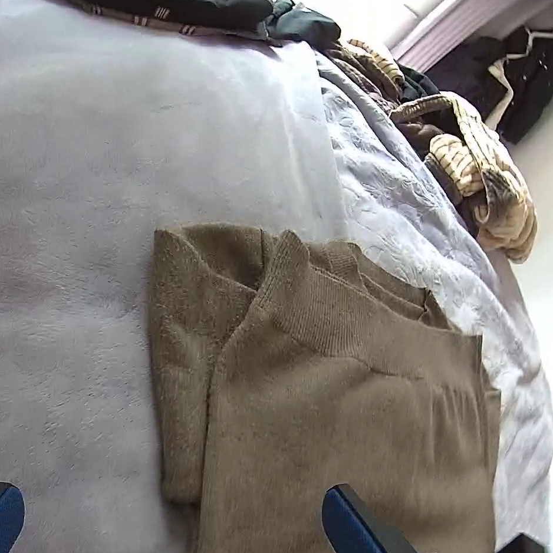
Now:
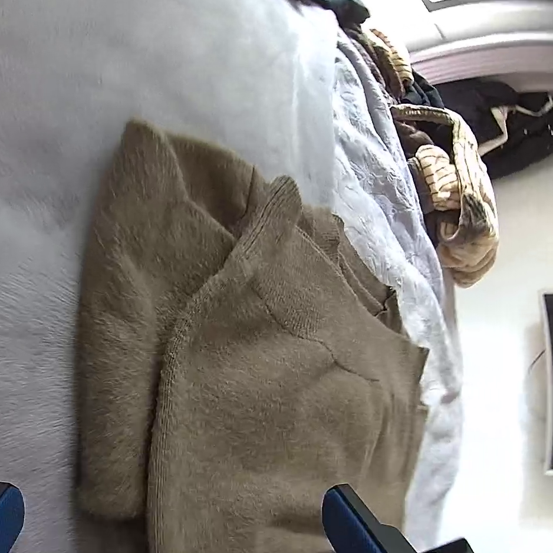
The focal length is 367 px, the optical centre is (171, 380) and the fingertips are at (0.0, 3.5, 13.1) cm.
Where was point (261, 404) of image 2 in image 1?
[299, 413]
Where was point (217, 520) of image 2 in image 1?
[268, 505]
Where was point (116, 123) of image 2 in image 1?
[147, 232]
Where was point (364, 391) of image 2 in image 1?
[405, 390]
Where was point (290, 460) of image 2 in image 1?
[338, 455]
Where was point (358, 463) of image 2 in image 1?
[408, 454]
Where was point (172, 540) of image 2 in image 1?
[217, 518]
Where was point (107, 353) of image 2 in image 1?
[172, 390]
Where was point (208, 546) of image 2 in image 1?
[256, 525]
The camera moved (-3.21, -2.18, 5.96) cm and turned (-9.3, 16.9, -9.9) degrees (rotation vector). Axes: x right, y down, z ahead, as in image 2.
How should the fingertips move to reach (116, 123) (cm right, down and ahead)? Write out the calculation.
Match in image 1: (147, 232)
Lens distortion: too large to triangulate
Depth ≈ 12.6 cm
Right of the camera ≈ -2.3 cm
Down from the camera ≈ -10.9 cm
From the fingertips = (right, down, depth) - fingertips = (-2.3, -10.9, 12.6) - (0.0, 3.5, 13.1) = (-2.3, -14.4, -0.5) cm
Between the fingers? no
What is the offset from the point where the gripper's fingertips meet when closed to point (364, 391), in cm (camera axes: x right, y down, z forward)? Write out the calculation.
Match in image 1: (405, 390)
Lens distortion: too large to triangulate
Depth ≈ 26.3 cm
Right of the camera ≈ 15.3 cm
Down from the camera ≈ 0.9 cm
From the fingertips = (right, down, depth) - fingertips = (15.3, 0.9, 26.3) - (0.0, 3.5, 13.1) = (15.3, -2.6, 13.2) cm
Between the fingers? no
